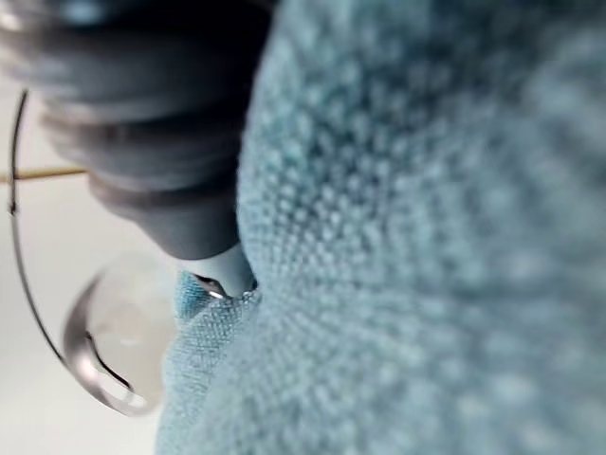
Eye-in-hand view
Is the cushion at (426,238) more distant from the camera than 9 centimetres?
no
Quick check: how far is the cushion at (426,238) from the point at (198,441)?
6.1 centimetres
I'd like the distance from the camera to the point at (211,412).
6.0 centimetres
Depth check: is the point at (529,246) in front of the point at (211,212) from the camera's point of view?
yes
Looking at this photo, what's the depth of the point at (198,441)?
5.8 centimetres
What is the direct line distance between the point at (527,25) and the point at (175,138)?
6.8 centimetres
